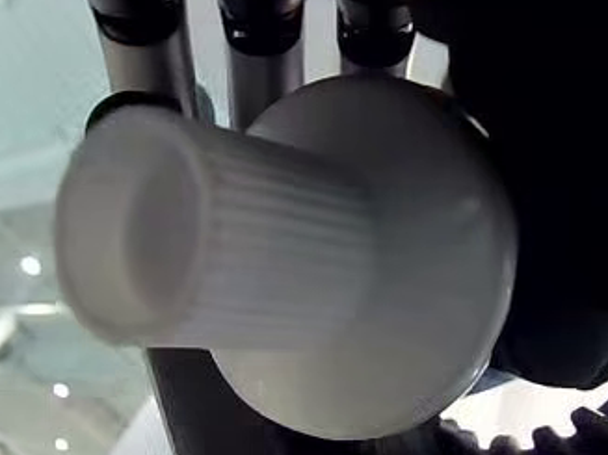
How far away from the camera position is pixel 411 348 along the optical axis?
0.069 m

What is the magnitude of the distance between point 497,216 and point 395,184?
0.012 meters

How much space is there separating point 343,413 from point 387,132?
0.118ft

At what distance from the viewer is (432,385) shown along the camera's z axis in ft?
0.225

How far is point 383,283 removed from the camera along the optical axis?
7.1 cm

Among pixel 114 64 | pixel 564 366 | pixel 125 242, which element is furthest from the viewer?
pixel 114 64

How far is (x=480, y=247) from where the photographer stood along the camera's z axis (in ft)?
0.217

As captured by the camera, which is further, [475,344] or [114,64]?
[114,64]

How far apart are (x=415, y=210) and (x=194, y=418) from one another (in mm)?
49

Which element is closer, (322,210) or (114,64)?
(322,210)

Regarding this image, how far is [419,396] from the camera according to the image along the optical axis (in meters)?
0.069

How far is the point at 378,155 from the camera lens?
68mm

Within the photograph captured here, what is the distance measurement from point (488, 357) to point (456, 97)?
0.031 metres

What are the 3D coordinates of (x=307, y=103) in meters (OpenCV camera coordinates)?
(0.001, -0.016, 0.075)

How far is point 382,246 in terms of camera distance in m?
0.070

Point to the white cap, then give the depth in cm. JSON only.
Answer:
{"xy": [255, 249], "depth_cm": 5.4}

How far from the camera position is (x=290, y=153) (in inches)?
2.54

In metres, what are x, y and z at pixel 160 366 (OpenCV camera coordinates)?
(-0.021, 0.021, 0.084)
